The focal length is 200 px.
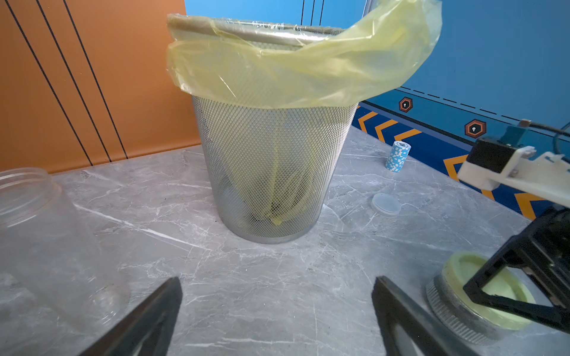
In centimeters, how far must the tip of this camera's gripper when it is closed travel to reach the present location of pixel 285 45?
15.6

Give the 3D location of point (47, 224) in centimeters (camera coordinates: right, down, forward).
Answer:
(-18.2, 3.7, 15.6)

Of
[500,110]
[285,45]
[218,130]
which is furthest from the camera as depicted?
[500,110]

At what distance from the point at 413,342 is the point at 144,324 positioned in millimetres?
95

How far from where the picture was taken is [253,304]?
26.2cm

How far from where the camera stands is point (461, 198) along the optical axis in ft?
1.545

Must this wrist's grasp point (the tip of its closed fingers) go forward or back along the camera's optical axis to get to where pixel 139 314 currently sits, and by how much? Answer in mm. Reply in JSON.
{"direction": "back", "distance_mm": 25}

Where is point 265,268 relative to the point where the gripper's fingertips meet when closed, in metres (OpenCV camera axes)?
(-0.020, 0.083, 0.206)

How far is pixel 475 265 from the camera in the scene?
0.829ft

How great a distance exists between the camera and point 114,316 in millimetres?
243

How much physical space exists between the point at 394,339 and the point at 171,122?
601 millimetres

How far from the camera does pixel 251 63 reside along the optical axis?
0.163m

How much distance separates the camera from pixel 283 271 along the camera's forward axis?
300 millimetres

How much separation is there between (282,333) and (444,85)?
70.9 cm

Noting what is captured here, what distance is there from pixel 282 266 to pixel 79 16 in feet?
1.817

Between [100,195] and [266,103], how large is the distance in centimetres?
40.9

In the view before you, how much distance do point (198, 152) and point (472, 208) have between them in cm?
67.4

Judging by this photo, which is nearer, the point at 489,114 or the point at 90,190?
the point at 90,190

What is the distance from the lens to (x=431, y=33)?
0.530 feet

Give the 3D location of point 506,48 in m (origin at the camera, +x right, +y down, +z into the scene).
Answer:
(0.521, -0.271, 0.455)

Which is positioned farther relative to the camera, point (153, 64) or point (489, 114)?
point (489, 114)

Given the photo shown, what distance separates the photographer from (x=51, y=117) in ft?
1.353

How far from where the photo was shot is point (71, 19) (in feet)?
1.190

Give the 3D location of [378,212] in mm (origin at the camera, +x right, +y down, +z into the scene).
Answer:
(204, 72, 410)

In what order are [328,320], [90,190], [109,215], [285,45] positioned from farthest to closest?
[90,190]
[109,215]
[328,320]
[285,45]

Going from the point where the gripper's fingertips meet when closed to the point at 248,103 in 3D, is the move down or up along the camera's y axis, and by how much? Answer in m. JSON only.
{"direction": "up", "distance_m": 0.112}
